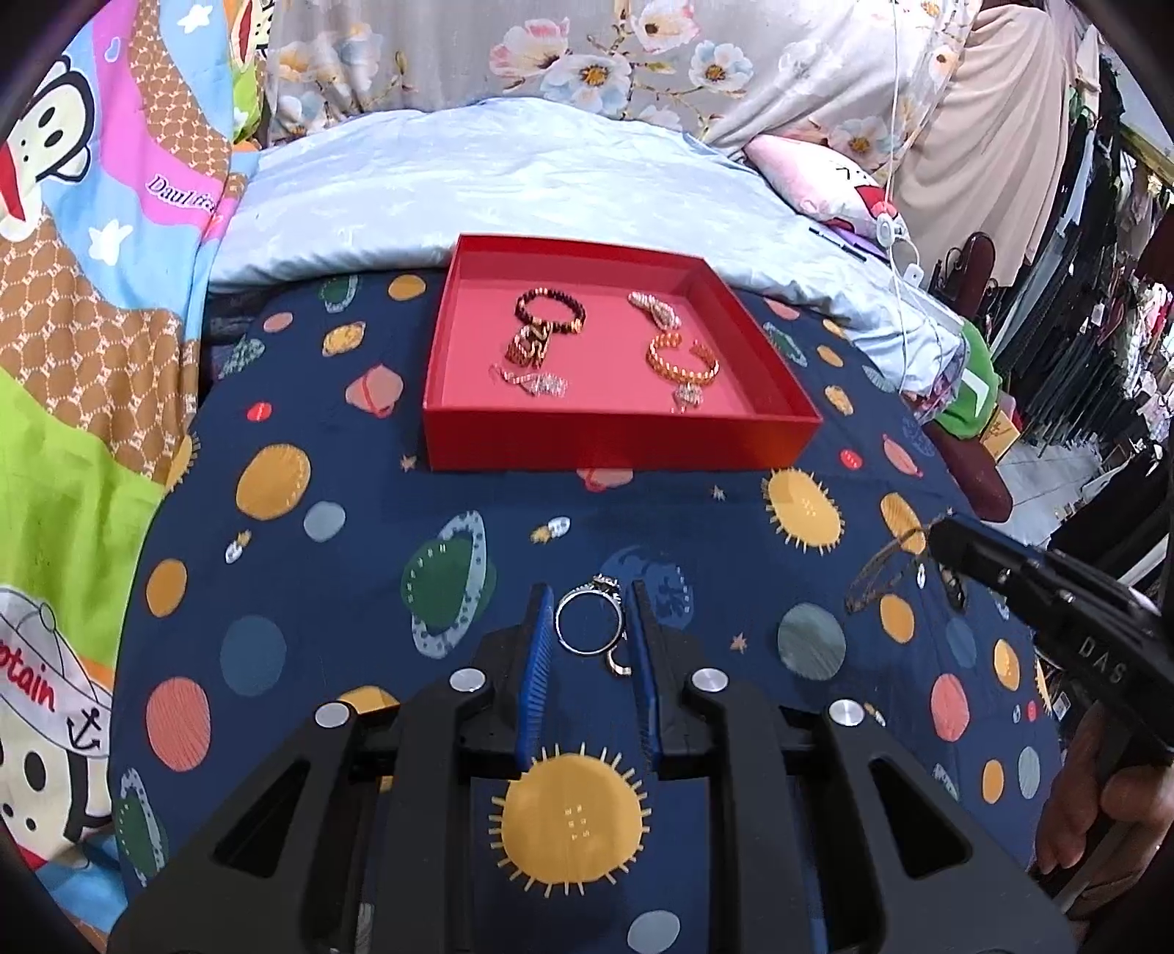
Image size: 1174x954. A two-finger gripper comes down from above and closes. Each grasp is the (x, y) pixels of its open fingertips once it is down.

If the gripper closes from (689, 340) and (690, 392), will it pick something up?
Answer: Yes

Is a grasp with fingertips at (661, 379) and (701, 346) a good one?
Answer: No

